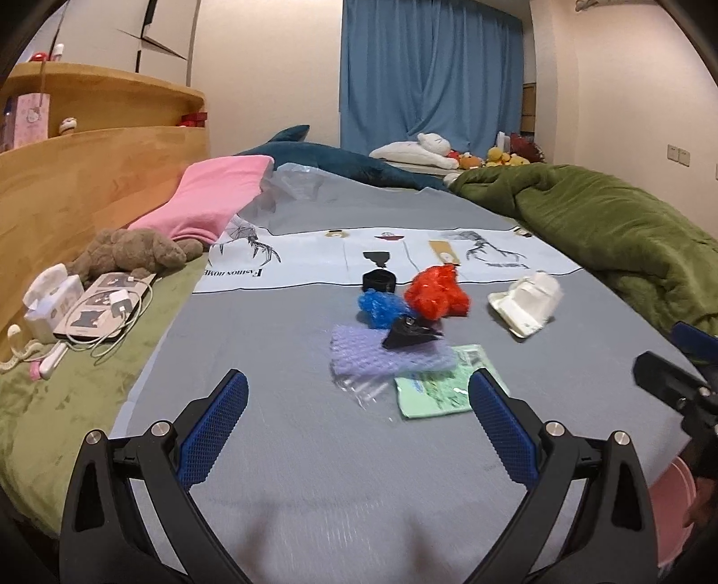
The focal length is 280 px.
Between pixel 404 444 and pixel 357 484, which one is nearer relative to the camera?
pixel 357 484

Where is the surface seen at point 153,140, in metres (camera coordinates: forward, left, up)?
(0.637, 0.704, 0.522)

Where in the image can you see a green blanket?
[606,234]

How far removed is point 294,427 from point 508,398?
0.688ft

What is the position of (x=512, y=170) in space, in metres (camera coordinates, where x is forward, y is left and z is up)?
(0.943, -0.639, 0.513)

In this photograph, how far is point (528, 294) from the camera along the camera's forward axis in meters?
0.408

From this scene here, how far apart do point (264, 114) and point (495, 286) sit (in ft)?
4.223

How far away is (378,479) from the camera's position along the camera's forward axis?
192mm

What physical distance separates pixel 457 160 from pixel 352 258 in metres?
1.444

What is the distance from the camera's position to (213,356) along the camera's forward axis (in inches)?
12.01

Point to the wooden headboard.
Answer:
[90,180]

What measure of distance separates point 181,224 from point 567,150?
7.277 feet

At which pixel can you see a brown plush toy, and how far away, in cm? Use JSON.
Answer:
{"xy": [128, 254], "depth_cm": 42.8}

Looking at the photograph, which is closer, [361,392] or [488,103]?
[361,392]

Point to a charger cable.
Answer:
(120, 300)

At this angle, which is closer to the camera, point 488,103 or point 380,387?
point 380,387

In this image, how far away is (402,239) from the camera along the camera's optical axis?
0.679m

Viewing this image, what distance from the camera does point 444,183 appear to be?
1.271 m

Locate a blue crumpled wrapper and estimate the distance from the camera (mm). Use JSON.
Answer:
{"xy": [380, 307], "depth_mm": 354}

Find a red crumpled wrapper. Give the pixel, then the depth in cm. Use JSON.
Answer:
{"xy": [436, 293], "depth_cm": 33.6}

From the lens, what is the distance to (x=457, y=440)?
22.2 centimetres

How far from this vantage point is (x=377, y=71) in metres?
1.548

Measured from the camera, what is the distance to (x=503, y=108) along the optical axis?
173.2cm
